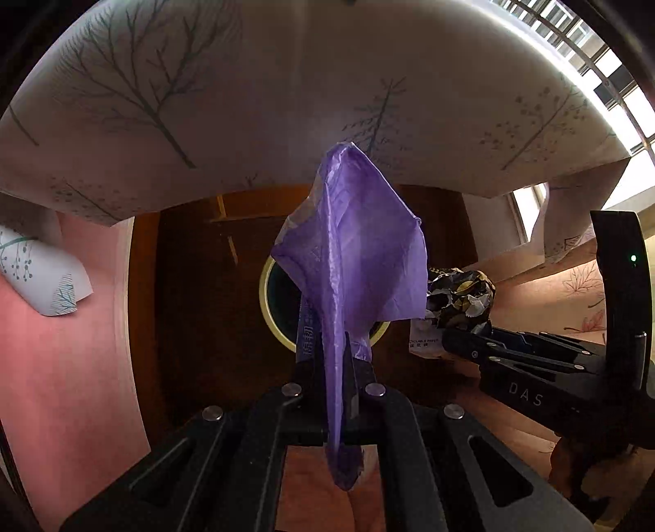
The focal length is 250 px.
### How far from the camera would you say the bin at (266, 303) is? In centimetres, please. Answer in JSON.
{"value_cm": 40.1}

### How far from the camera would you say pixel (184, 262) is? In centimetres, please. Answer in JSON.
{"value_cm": 62.9}

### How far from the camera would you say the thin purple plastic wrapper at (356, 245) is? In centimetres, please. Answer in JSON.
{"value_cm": 10.6}

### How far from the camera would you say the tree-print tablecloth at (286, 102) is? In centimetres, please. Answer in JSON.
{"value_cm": 9.5}

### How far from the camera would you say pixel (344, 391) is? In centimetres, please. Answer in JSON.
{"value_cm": 7.6}

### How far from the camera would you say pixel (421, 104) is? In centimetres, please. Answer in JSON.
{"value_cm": 9.9}

